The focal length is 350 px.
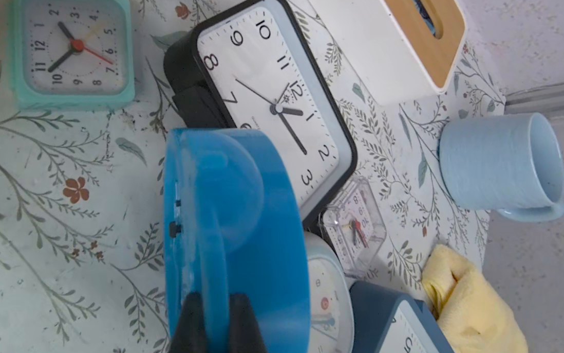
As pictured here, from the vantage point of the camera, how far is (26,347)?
170 millimetres

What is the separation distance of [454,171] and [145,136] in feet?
1.194

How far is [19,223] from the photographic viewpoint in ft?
0.543

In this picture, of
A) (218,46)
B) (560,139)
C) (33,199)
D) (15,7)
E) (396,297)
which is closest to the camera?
(15,7)

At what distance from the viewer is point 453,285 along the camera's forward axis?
1.334ft

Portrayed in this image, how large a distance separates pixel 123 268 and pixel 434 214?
1.171 ft

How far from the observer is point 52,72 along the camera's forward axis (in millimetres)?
152

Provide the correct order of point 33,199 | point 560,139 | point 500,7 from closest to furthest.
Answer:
point 33,199 → point 500,7 → point 560,139

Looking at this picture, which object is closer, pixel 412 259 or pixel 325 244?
pixel 325 244

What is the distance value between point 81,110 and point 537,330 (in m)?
0.557

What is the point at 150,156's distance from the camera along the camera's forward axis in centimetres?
21.6

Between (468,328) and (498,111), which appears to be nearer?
(468,328)

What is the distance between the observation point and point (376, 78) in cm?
36.1

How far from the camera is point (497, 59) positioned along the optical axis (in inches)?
24.14

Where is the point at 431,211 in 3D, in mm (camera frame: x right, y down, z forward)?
(162, 32, 439)

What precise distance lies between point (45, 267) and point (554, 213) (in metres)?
0.513

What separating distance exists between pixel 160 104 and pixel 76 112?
2.15 inches

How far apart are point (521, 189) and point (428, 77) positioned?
0.160 meters

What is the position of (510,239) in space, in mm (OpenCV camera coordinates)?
(311, 74, 573)

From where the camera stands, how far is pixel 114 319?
20.0cm

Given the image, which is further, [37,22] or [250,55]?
[250,55]

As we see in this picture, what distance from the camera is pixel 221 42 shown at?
221mm

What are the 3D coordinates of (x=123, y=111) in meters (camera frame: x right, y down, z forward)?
(-0.102, -0.038, 0.204)
